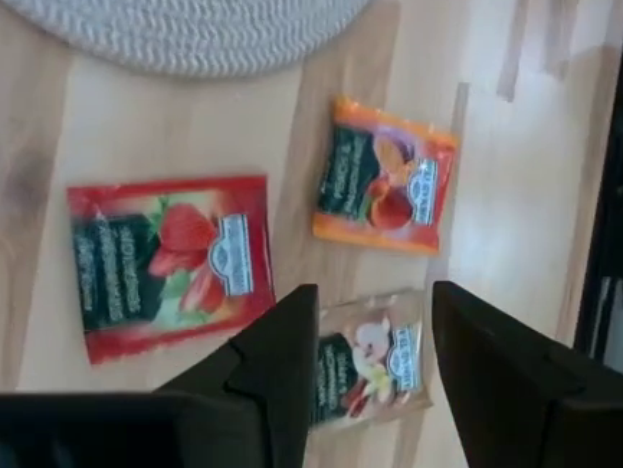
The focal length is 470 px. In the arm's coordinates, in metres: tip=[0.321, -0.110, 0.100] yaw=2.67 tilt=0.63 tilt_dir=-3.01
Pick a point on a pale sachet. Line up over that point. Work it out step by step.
Pale sachet: at (367, 369)
Where the gripper would land: (242, 272)
Error right in the picture ≈ 0.065 m
Error up in the picture ≈ -0.052 m
Picture right, in the arm's axes = (cos(yaw), sin(yaw)) = (cos(2.67), sin(2.67)) = (-0.891, 0.454)
Picture up, in the arm's axes = (-sin(yaw), cos(yaw)) = (-0.454, -0.891)
Move = error right * picture right + error up * picture up = 0.065 * (-0.891, 0.454) + (-0.052) * (-0.454, -0.891) = (-0.034, 0.076) m
New position = tip + move = (0.321, -0.110) + (-0.034, 0.076) = (0.287, -0.034) m
Distance to move = sqrt((-0.034)^2 + 0.076^2) = 0.083 m
Lined up already (within 0.02 m)? 0.083 >= 0.02, so no
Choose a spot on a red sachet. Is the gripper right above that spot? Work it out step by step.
Red sachet: at (166, 261)
Where the gripper would land: (242, 272)
Error right in the picture ≈ -0.030 m
Error up in the picture ≈ 0.006 m
Picture right, in the arm's axes = (cos(yaw), sin(yaw)) = (cos(2.67), sin(2.67)) = (-0.891, 0.454)
Picture up, in the arm's axes = (-sin(yaw), cos(yaw)) = (-0.454, -0.891)
Move = error right * picture right + error up * picture up = -0.030 * (-0.891, 0.454) + 0.006 * (-0.454, -0.891) = (0.024, -0.019) m
New position = tip + move = (0.321, -0.110) + (0.024, -0.019) = (0.345, -0.129) m
Distance to move = sqrt(0.024^2 + (-0.019)^2) = 0.031 m
Lined up (within 0.02 m)? 0.031 >= 0.02, so no
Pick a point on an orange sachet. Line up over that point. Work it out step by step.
Orange sachet: at (386, 193)
Where the gripper would land: (242, 272)
Error right in the picture ≈ 0.074 m
Error up in the picture ≈ 0.034 m
Picture right, in the arm's axes = (cos(yaw), sin(yaw)) = (cos(2.67), sin(2.67)) = (-0.891, 0.454)
Picture up, in the arm's axes = (-sin(yaw), cos(yaw)) = (-0.454, -0.891)
Move = error right * picture right + error up * picture up = 0.074 * (-0.891, 0.454) + 0.034 * (-0.454, -0.891) = (-0.081, 0.003) m
New position = tip + move = (0.321, -0.110) + (-0.081, 0.003) = (0.240, -0.107) m
Distance to move = sqrt((-0.081)^2 + 0.003^2) = 0.081 m
Lined up already (within 0.02 m)? 0.081 >= 0.02, so no
